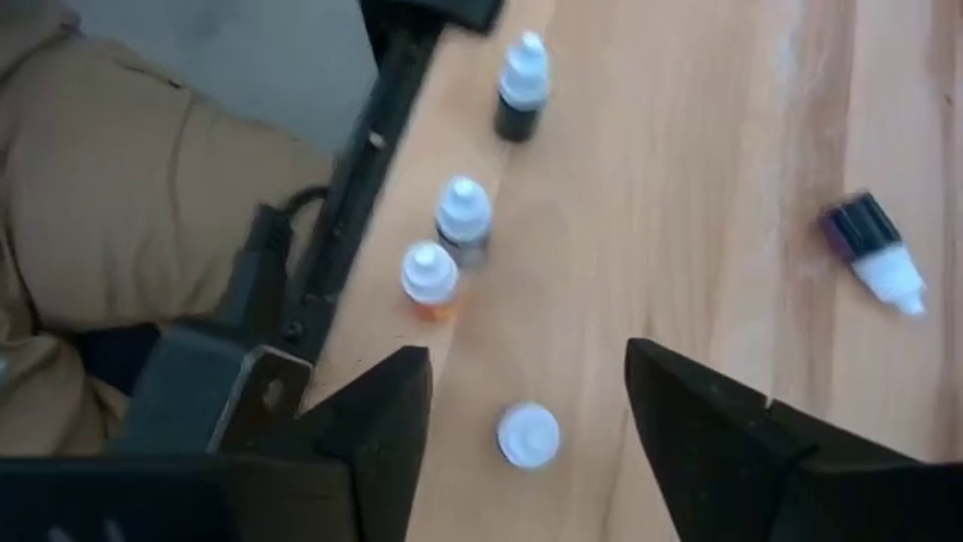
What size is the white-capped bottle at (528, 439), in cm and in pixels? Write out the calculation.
Real size ≈ 1.9 cm
Edge pixels: (528, 402), (528, 468)
Apparent size = 468 - 402 = 66 px
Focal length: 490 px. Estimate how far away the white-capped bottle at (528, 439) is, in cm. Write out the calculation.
Distance from the camera = focal length * real size / apparent size = 490 * 1.9 / 66 = 14.1 cm
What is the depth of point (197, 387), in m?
0.12
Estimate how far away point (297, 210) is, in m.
0.17
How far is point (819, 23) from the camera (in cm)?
22.8
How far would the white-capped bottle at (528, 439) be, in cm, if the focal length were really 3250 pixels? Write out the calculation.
Distance from the camera = focal length * real size / apparent size = 3250 * 1.9 / 66 = 93.6 cm
